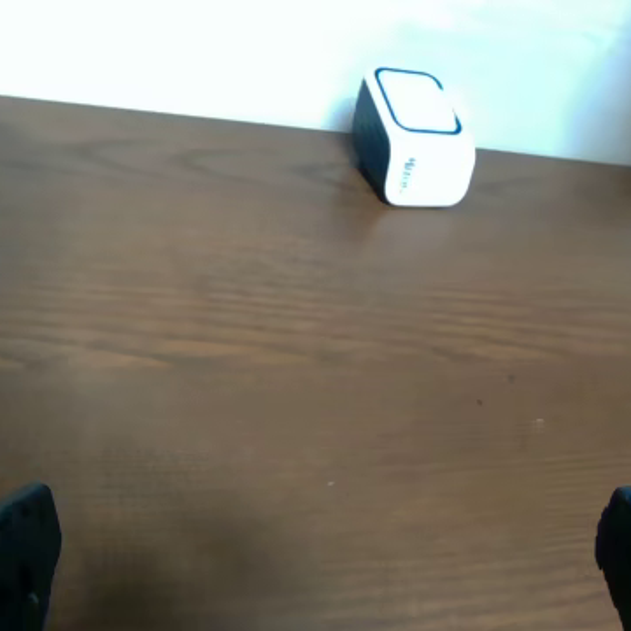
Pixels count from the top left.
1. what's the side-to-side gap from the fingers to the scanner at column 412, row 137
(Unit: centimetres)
It's 7.4 centimetres right.
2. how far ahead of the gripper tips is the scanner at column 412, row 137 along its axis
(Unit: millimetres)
Roughly 425 millimetres ahead of the tips.
